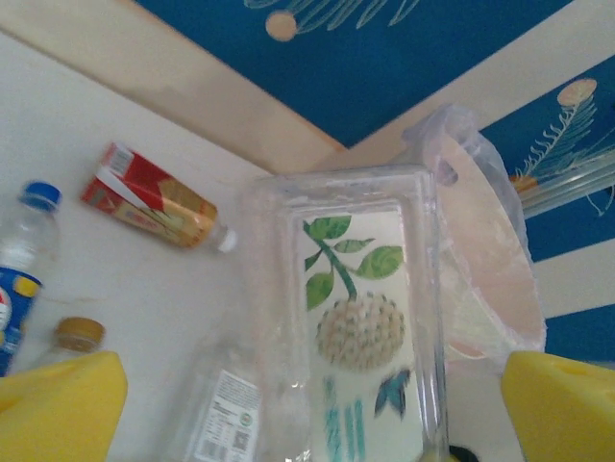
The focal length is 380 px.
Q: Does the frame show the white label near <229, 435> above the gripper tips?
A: No.
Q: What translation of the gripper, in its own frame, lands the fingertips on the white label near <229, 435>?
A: To get to the white label near <229, 435>: 3.2 inches to the left, 10.9 inches down and 7.1 inches forward.
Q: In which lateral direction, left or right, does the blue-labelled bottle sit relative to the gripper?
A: Looks like left.
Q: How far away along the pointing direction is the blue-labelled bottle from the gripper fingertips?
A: 9.3 inches in the pointing direction.
